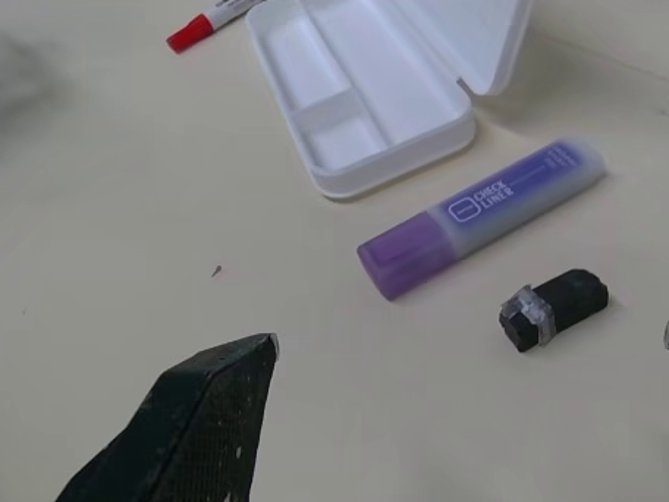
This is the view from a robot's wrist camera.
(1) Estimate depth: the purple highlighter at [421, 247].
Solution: 9.5 inches or so.
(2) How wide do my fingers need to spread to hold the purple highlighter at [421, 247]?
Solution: Looks like 1.0 inches.
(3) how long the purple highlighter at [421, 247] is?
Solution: Around 4.5 inches long.
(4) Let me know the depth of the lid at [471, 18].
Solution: About 11.1 inches from the camera.
